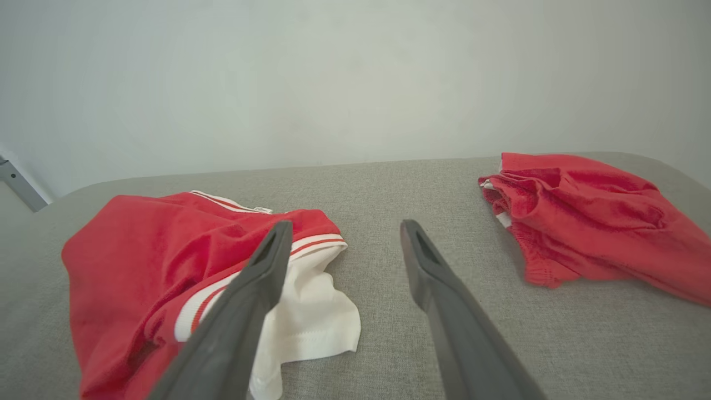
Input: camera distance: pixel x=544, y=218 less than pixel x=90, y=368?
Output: No
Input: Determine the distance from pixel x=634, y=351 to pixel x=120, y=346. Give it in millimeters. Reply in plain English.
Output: Taking depth into account, pixel x=634, y=351 and pixel x=120, y=346 are 301 mm apart.
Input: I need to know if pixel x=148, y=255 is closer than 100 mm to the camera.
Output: No
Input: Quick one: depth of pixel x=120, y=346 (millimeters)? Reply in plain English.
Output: From where the picture was taken, pixel x=120, y=346 is about 145 mm away.
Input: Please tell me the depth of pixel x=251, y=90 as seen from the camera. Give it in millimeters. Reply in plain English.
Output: The distance between the lens and pixel x=251, y=90 is 526 mm.
